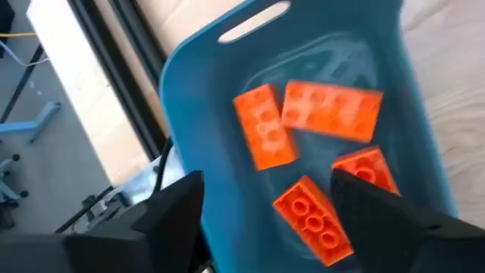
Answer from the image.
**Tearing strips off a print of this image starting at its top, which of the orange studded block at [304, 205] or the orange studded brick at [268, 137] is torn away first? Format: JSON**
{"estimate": "the orange studded brick"}

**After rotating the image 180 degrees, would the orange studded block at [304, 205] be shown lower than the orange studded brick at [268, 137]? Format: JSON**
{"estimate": "no"}

